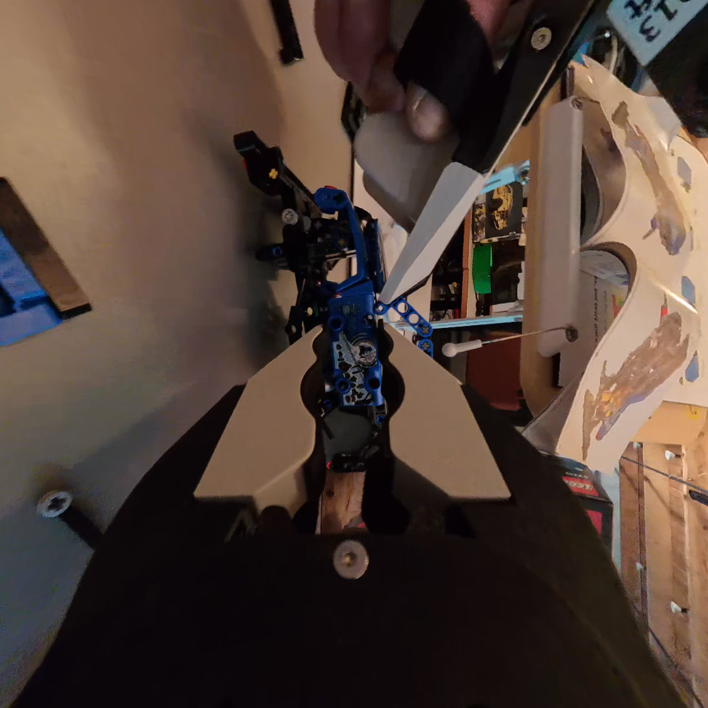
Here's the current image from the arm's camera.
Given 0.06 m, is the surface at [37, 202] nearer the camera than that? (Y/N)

N.

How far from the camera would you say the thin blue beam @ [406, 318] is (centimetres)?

~15.5 cm.

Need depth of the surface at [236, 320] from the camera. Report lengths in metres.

~0.164 m.

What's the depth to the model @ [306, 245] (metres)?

~0.143 m.

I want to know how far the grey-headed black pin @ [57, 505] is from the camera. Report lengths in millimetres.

~97 mm.

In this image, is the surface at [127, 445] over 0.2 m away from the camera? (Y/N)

N.

